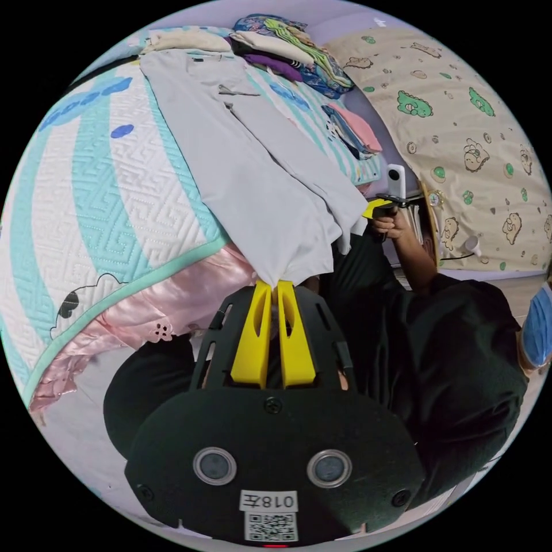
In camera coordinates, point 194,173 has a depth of 0.18 m.
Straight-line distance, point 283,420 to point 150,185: 0.25 m.
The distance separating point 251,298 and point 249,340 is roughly 0.03 m.
